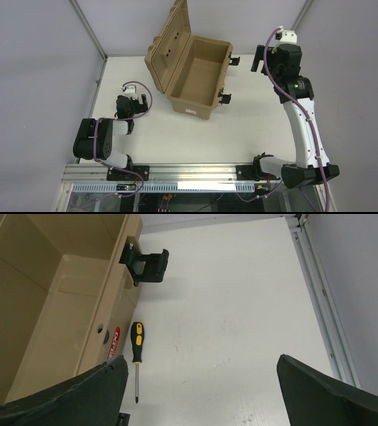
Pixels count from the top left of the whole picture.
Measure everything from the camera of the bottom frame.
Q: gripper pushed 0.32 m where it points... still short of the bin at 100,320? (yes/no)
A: No.
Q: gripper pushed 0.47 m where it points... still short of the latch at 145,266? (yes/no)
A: No.
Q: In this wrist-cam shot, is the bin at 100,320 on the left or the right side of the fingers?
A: left
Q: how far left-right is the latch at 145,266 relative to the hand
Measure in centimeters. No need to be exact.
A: left 10
